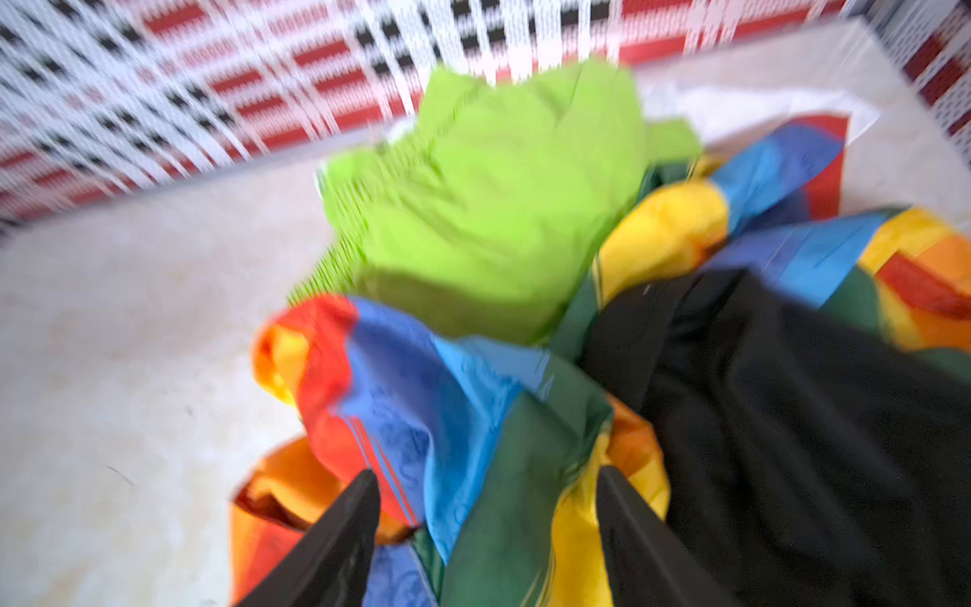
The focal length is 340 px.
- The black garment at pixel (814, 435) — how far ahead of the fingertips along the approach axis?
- about 0.7 in
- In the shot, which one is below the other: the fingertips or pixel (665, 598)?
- pixel (665, 598)
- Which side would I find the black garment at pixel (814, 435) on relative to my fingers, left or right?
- right
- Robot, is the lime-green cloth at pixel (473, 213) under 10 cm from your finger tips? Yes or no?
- no
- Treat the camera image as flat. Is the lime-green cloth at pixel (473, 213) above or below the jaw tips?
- above
